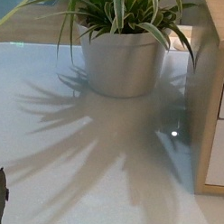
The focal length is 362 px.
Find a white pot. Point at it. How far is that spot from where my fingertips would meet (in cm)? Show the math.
Where the fingertips would meet: pixel (149, 183), depth ~ 10.2 cm
White pot: pixel (120, 62), depth ~ 60.4 cm
Ahead = object depth - fingertip depth = 60.4 - 10.2 = 50.2 cm
Right of the fingertips ~ -0.4 cm
Down from the fingertips ~ -9.7 cm
Distance = sqrt(ahead**2 + right**2 + down**2) = sqrt(50.2**2 + (-0.4)**2 + (-9.7)**2) = 51.1 cm
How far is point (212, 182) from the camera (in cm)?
43.7
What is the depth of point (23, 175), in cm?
48.5
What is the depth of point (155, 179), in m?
0.48
